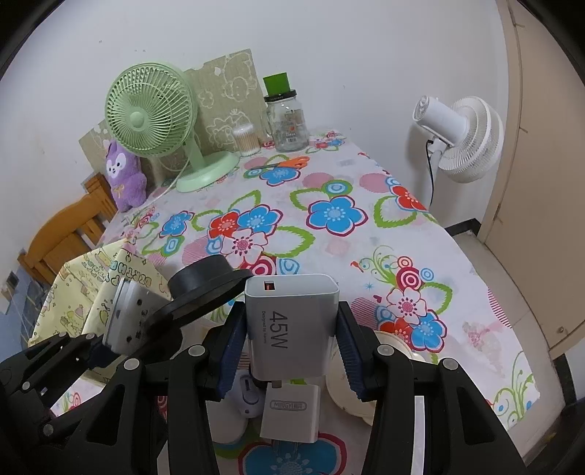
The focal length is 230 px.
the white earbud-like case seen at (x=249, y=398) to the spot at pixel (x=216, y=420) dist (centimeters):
4
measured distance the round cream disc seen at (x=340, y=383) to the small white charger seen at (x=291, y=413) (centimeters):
5
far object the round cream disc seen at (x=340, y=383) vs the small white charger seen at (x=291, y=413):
round cream disc
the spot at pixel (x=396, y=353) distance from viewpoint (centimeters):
7
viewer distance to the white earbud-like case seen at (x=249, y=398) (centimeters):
14
